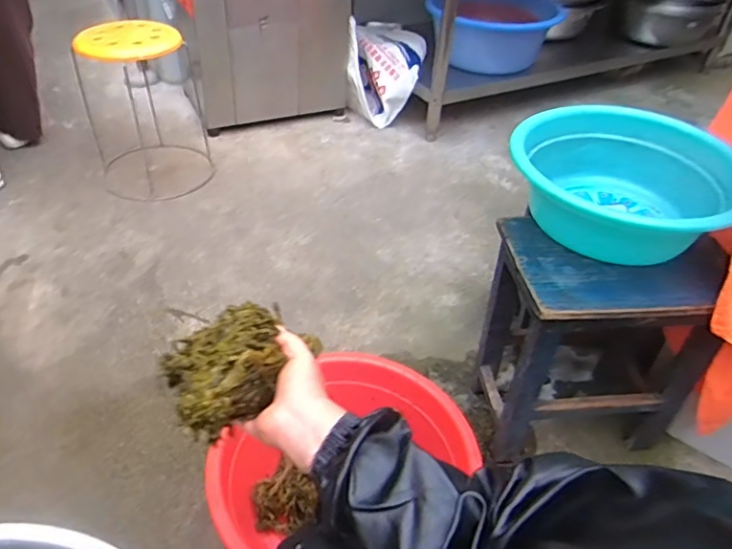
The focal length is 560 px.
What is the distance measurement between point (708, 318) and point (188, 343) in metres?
0.692

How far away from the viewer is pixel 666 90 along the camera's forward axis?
2.535 m

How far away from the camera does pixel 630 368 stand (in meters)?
1.205

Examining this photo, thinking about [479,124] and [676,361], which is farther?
[479,124]

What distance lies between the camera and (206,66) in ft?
5.632

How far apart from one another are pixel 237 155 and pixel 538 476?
154.8 cm

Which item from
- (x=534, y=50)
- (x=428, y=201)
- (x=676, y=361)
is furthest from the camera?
(x=534, y=50)

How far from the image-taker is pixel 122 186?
62.43 inches

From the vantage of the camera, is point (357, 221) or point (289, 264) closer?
point (289, 264)

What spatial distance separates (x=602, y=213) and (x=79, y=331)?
3.459 feet

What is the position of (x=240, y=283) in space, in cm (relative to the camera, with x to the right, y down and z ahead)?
(-31.4, 2.2, 139.2)

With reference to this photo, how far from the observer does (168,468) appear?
1003 millimetres

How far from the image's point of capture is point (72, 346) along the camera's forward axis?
1161mm

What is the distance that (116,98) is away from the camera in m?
1.982

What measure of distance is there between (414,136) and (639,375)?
1125 millimetres

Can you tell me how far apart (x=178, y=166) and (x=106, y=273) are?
0.466m

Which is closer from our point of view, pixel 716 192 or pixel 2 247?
pixel 716 192

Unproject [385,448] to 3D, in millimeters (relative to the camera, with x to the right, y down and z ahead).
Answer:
(16, 148, 485)

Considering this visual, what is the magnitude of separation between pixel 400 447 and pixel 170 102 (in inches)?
72.89

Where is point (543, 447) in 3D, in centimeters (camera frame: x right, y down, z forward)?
(33.9, 33.0, 109.8)

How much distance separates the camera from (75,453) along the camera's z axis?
0.991 m

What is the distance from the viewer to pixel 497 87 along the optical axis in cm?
202.9

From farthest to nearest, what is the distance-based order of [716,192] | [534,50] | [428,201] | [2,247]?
1. [534,50]
2. [428,201]
3. [2,247]
4. [716,192]
